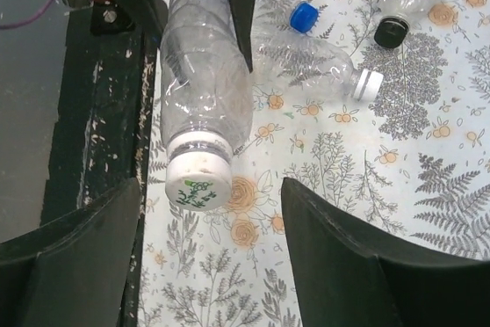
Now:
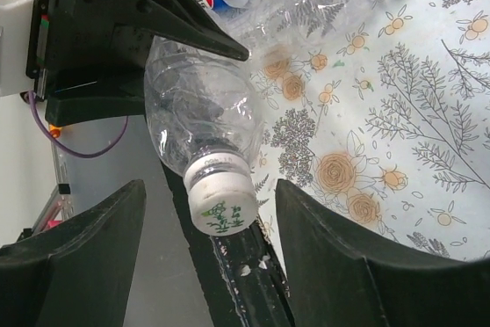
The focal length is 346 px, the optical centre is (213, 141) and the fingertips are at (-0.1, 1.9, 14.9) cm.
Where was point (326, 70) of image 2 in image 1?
[277, 112]
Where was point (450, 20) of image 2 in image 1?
[377, 141]
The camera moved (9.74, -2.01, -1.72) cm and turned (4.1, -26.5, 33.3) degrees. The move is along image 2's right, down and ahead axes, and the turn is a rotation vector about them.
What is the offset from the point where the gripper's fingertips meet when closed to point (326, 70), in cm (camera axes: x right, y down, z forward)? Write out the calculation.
Same point in image 1: (277, 112)
Lens distortion: small
With the camera's turn undone = (277, 112) rotated by (-4.1, 26.5, -33.3) degrees = (434, 44)
Shift in x = 434 - 326 = 108 px
Pixels from centre = 434 - 213 = 221 px
Depth = (focal length * move right - pixels from centre * move ahead) / shift = (346 * 9.74 - 221 * (-1.72)) / 108 = (3370.04 - (-380.12)) / 108 = 3750.16 / 108 = 34.7 cm
Right of the camera = (x - centre x) * depth / focal length = (326 - 213) * 34.7 / 346 = 11.3 cm
Down from the camera = (y - centre y) * depth / focal length = (70 - 141) * 34.7 / 346 = -7.1 cm
Offset = (right, down, depth) - fingertips = (11.3, -7.1, 34.7) - (-0.1, 1.9, 14.9) = (11.4, -9.0, 19.8) cm
Would the fingertips close on that exact spot? no
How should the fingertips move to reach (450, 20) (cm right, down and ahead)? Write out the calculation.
Same point in image 1: (377, 141)
Lens distortion: small
With the camera's turn undone = (377, 141) rotated by (-4.1, 26.5, -33.3) degrees = (600, -17)
Shift in x = 600 - 450 = 150 px
Pixels from centre = 600 - 213 = 387 px
Depth = (focal length * move right - pixels from centre * move ahead) / shift = (346 * 9.74 - 387 * (-1.72)) / 150 = (3370.04 - (-665.64)) / 150 = 4035.68 / 150 = 26.9 cm
Right of the camera: about 18.6 cm
Down from the camera: about -9.6 cm
Offset = (right, down, depth) - fingertips = (18.6, -9.6, 26.9) - (-0.1, 1.9, 14.9) = (18.7, -11.5, 12.0) cm
Would the fingertips close on that exact spot? no
